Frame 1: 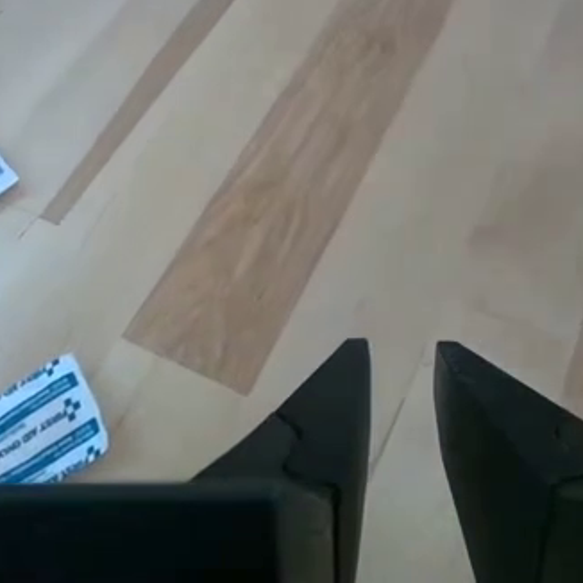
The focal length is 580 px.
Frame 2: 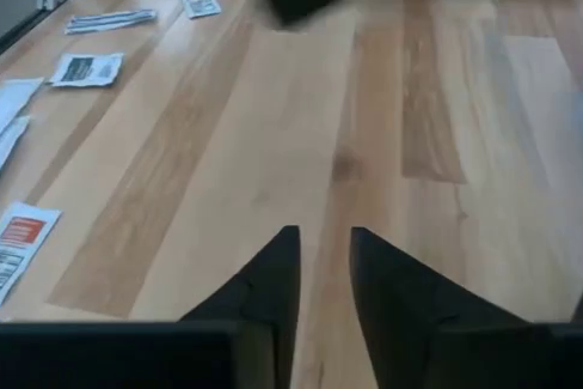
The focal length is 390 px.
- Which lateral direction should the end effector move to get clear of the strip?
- Right
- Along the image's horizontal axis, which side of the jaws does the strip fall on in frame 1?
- Left
